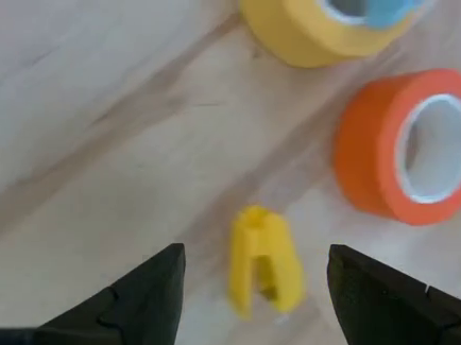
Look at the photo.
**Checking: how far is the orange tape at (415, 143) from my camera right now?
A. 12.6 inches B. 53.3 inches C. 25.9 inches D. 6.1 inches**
D

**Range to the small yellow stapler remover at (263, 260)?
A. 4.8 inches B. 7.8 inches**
A

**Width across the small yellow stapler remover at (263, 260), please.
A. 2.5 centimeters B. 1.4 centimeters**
A

